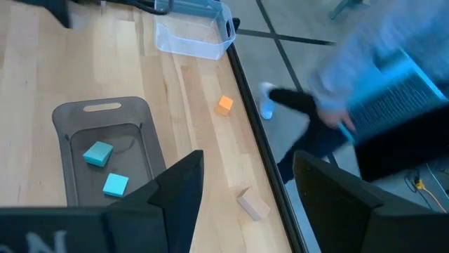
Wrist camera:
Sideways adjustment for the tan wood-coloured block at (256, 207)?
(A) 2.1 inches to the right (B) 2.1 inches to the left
A
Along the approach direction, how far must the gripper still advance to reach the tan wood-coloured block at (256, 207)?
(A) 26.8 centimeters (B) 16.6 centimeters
A
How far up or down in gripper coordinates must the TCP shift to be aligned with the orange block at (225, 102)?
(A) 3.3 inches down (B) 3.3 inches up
A
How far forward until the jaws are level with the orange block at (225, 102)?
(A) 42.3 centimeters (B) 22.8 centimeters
A
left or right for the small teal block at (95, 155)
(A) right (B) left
B
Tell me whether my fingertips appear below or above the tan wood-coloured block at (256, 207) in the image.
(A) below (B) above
B
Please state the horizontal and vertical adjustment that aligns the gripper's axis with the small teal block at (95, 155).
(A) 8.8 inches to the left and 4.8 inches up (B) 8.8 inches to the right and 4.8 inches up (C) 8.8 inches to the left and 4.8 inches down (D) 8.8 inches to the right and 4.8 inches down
C
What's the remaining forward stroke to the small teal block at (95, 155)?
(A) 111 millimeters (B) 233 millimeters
B
